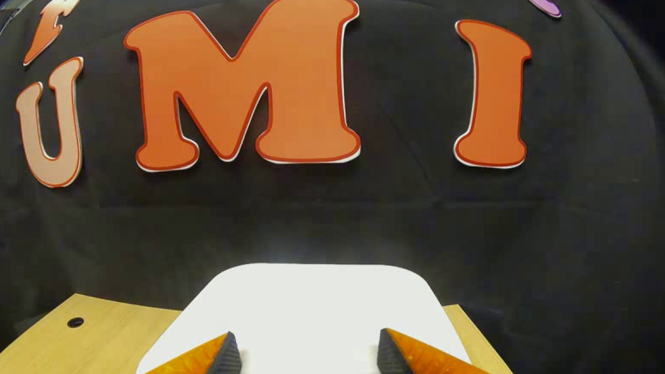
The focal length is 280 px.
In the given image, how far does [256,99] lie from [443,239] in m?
0.390

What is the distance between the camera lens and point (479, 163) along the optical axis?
0.397 m

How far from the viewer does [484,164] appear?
0.398m

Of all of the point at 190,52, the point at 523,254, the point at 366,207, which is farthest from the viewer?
the point at 523,254

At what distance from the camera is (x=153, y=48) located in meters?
0.290

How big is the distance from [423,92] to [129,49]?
1.456 ft

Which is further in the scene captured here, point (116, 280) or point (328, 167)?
point (116, 280)

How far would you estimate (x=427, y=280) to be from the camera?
19.36 inches

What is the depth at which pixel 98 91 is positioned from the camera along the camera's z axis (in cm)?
30.3

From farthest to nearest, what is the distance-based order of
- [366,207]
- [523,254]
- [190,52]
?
[523,254]
[366,207]
[190,52]

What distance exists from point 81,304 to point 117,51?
0.702 metres

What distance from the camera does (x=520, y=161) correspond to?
40.0cm

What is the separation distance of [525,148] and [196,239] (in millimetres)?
599

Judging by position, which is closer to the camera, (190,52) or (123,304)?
(190,52)

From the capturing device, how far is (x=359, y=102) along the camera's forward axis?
1.161ft

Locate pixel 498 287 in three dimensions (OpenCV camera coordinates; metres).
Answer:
(0.393, 0.241, 0.514)

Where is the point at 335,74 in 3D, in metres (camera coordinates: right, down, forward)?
(0.007, -0.168, 0.334)

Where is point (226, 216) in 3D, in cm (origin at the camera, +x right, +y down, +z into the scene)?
(-16.6, 5.0, 40.6)

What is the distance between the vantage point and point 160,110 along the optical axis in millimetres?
328

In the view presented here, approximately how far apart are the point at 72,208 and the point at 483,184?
786mm

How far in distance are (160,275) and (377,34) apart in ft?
2.025

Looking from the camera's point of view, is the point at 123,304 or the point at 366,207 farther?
the point at 123,304

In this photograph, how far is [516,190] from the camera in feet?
1.385
